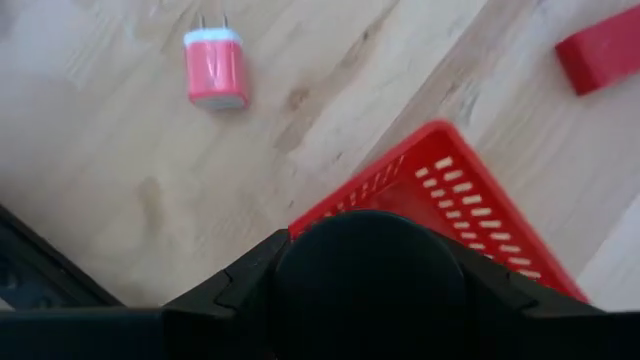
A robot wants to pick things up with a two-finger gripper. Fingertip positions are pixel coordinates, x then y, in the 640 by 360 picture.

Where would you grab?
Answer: [[181, 83], [268, 74]]

